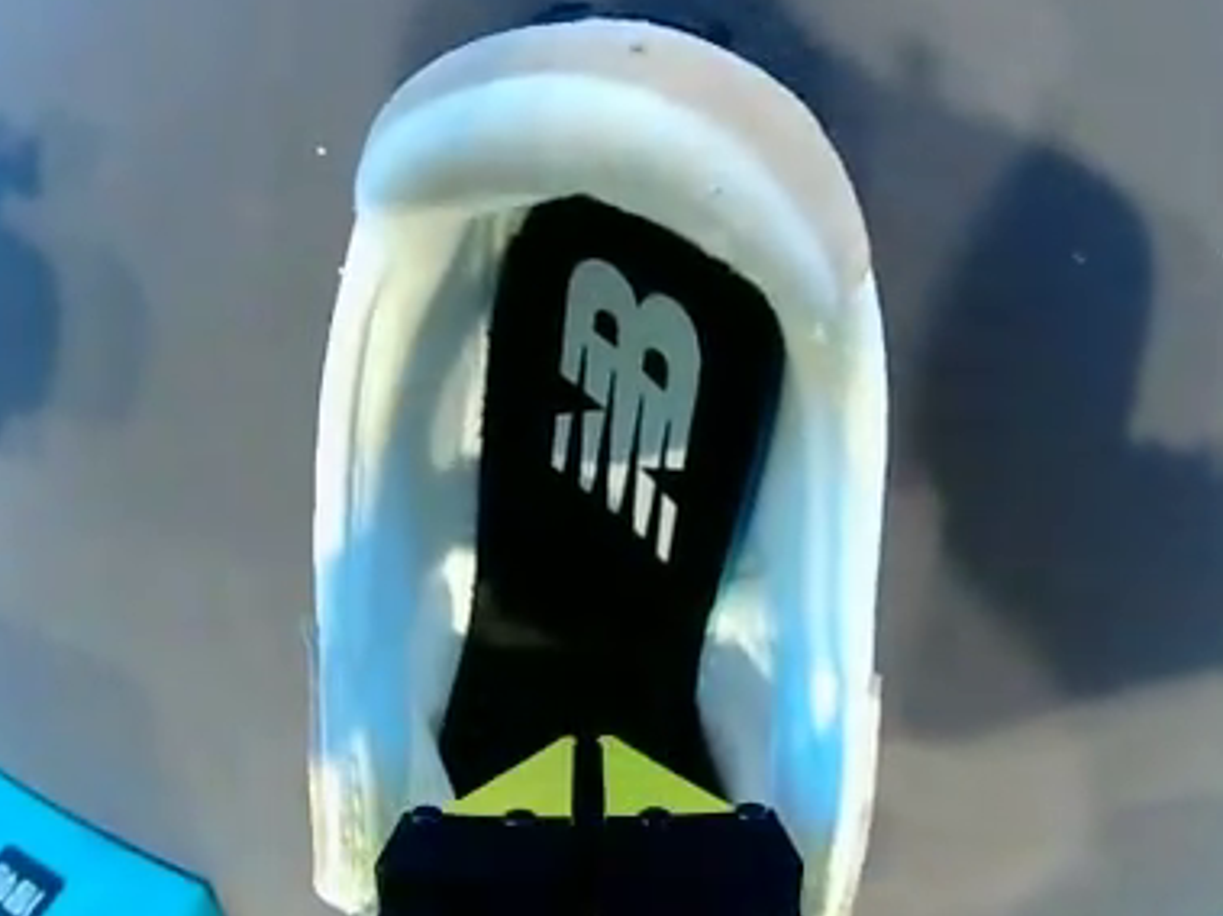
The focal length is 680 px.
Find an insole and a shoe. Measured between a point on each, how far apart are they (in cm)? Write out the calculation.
Insole: at (637, 349), depth ≈ 12.7 cm
Shoe: at (601, 401), depth ≈ 13.3 cm
Gap in the image plane ≈ 1.1 cm
Depth gap = 13.3 - 12.7 = 0.6 cm
Distance = √(gap in the image plane² + depth gap²) = √(1.1² + 0.6²) = 1.3 cm
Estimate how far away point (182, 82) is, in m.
0.155
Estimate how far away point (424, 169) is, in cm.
6.9
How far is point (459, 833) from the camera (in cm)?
8.2
